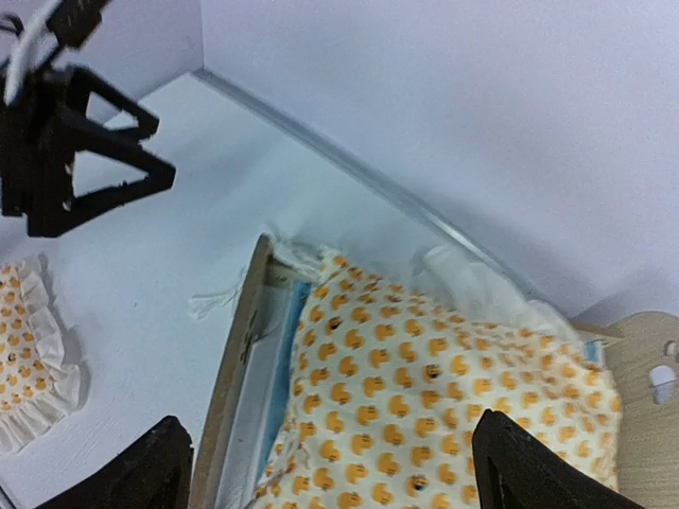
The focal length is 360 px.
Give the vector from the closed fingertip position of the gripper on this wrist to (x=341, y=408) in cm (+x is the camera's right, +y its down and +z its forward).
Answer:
(0.6, 5.7, 15.0)

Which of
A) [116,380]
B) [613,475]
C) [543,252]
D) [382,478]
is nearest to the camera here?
[382,478]

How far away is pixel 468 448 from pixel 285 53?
595 mm

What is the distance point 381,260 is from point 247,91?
431 millimetres

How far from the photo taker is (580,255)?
1.499ft

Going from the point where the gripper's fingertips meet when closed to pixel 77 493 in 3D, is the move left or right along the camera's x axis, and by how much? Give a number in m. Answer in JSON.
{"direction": "left", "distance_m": 0.052}

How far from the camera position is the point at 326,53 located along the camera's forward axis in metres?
0.49

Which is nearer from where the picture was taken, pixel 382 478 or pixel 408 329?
pixel 382 478

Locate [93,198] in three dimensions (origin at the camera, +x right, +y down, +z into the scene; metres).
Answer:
(-0.126, -0.030, 0.164)

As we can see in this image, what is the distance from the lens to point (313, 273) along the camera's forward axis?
13.62 inches

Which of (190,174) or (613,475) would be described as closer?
(613,475)

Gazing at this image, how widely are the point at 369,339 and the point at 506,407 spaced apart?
120 mm

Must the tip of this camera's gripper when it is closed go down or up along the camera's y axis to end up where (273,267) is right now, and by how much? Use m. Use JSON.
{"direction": "up", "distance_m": 0.040}

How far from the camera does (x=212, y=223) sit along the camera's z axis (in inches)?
19.50

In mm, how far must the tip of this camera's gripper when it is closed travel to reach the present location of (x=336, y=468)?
161

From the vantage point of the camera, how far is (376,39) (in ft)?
1.41

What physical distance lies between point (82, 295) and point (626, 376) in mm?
737

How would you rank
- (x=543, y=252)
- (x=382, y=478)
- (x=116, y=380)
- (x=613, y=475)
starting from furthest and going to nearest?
(x=543, y=252) → (x=116, y=380) → (x=613, y=475) → (x=382, y=478)

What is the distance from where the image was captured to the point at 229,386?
0.26m

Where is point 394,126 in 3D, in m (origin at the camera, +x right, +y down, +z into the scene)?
(0.094, -0.195, 0.524)

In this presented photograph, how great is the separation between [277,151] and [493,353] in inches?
17.90

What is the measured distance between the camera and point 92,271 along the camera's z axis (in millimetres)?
429

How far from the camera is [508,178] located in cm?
46.0

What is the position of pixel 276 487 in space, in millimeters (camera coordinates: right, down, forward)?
(-42, 173, 234)

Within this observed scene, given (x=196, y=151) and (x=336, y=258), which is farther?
(x=196, y=151)

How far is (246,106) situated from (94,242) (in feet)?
1.17

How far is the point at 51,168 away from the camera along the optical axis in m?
0.13
